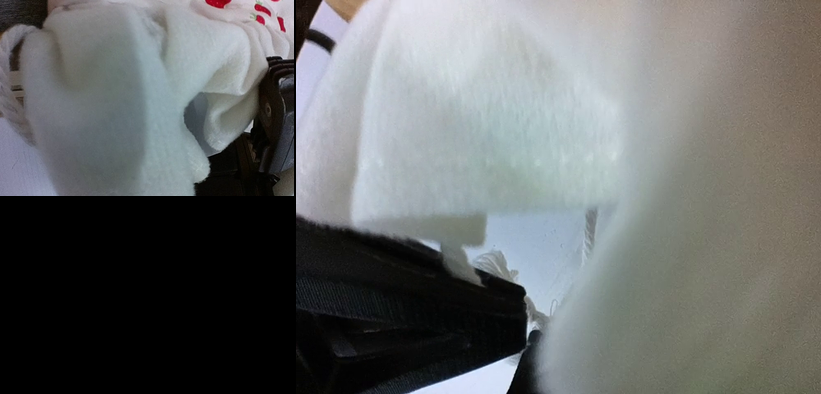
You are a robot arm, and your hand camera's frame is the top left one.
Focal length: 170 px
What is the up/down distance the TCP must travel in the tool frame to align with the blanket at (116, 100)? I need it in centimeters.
Just 6.6cm up.
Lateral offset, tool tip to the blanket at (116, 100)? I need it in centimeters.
I'd say 0.8cm left.
